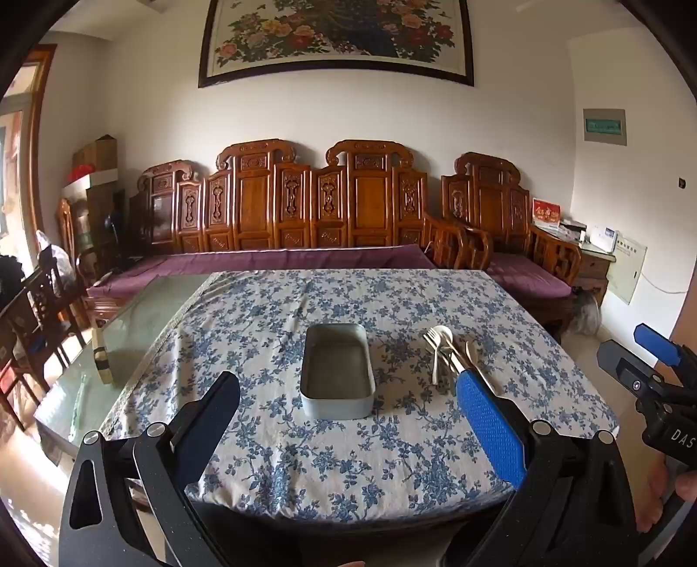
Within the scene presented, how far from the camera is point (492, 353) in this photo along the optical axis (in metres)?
0.55

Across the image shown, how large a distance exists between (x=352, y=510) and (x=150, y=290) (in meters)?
0.97

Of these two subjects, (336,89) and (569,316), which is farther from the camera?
(336,89)

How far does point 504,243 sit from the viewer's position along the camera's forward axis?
5.117 ft

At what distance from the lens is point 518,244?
61.37 inches

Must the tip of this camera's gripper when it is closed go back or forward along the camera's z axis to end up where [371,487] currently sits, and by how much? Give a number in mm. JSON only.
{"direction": "forward", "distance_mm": 168}

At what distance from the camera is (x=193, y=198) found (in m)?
1.45

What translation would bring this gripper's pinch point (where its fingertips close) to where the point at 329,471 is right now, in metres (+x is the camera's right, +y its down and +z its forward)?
(-0.027, 0.213, 0.192)

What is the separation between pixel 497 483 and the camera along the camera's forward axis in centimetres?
27.8

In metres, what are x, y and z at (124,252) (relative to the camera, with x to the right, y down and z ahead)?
(-1.551, -0.308, 1.357)

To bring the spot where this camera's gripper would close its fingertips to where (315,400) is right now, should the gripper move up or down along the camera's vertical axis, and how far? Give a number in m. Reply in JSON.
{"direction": "down", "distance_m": 0.121}

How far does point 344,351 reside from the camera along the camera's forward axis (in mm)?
565

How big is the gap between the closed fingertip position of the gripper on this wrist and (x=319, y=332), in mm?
442

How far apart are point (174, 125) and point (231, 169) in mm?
621

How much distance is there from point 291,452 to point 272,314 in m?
0.41

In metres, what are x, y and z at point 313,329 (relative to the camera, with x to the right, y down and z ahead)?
(-0.072, 0.068, 0.557)

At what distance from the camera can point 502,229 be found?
5.055ft

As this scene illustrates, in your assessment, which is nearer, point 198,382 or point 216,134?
point 198,382

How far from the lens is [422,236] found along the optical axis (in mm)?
1548

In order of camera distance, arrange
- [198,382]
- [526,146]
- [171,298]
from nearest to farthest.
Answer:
[198,382] < [171,298] < [526,146]

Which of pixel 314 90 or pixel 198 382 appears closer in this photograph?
pixel 198 382

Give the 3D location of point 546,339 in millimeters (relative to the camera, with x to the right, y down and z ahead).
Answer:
(542, 116, 579)

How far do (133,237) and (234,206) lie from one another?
893mm

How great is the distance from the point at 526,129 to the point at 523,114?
12.5cm

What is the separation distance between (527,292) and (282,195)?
142.5cm

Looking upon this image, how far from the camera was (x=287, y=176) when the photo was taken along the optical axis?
144.9 cm

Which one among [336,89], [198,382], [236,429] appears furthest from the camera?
[336,89]
